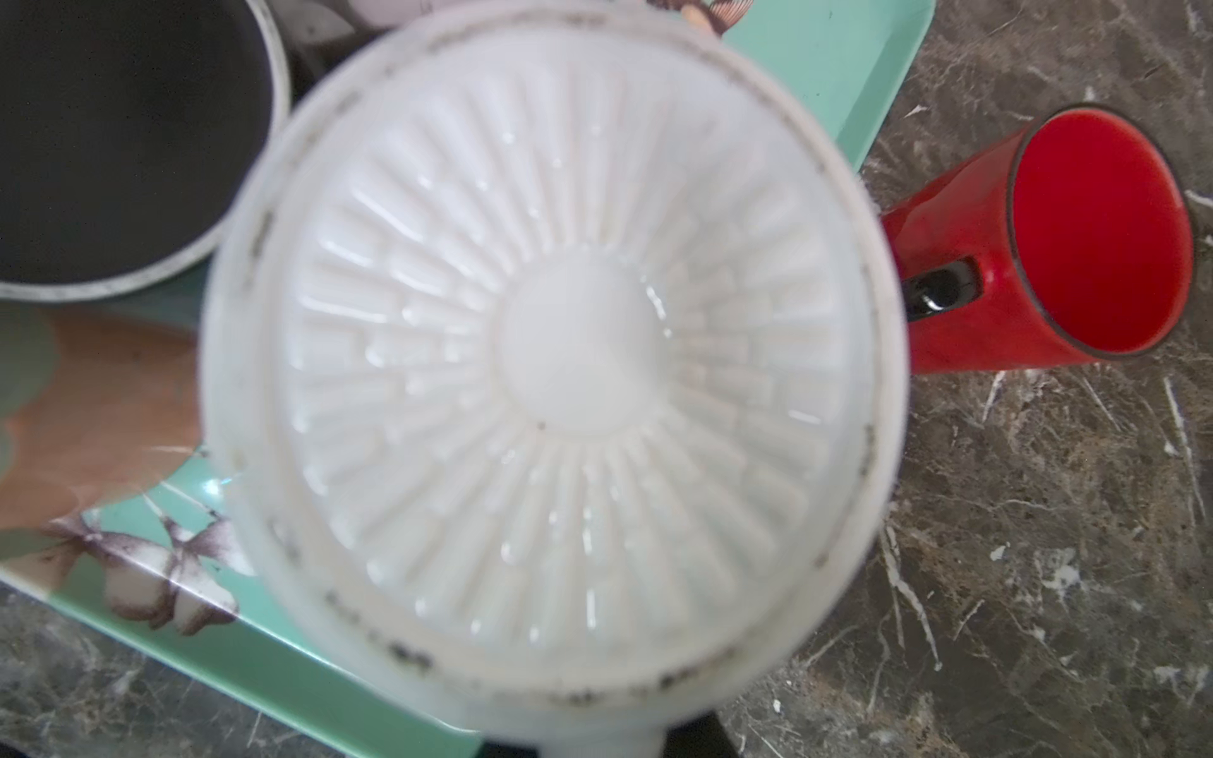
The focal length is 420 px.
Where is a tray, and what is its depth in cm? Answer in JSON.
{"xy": [840, 48], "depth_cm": 23.4}
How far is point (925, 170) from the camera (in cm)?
24.5
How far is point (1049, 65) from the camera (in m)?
0.270
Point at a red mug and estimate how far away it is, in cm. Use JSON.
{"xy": [1042, 246], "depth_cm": 19.6}
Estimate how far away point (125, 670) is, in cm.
15.7
